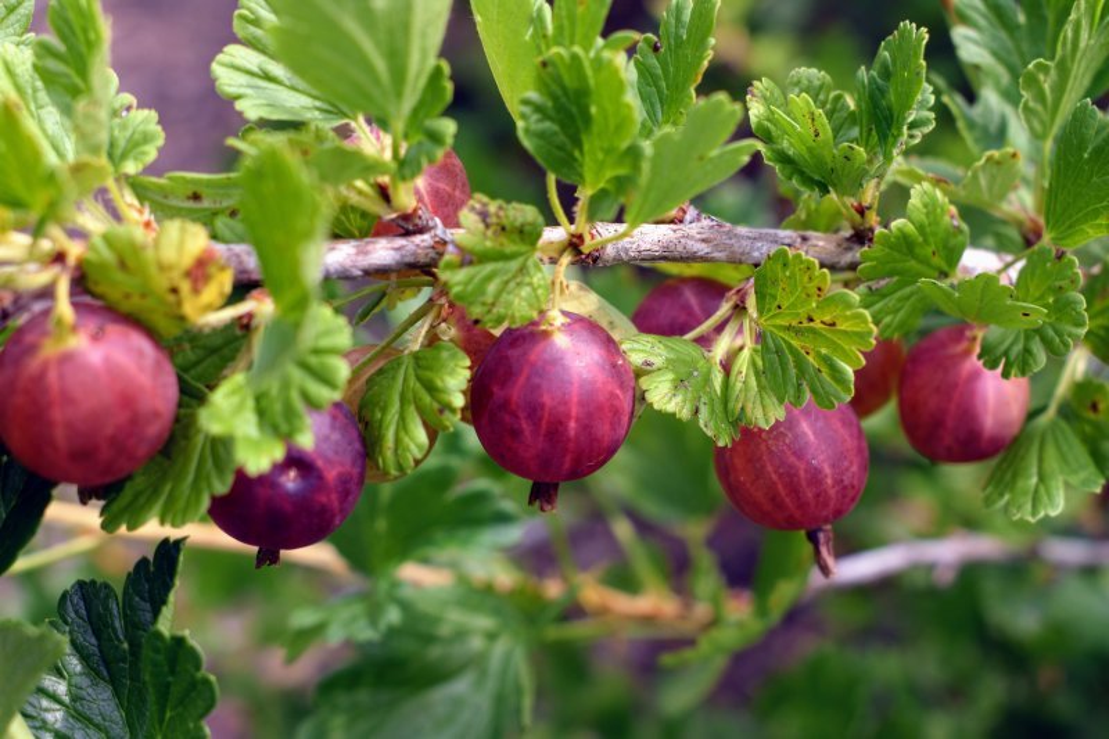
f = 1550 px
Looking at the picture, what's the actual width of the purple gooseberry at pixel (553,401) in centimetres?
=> 2 centimetres
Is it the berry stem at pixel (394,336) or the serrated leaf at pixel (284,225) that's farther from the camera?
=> the berry stem
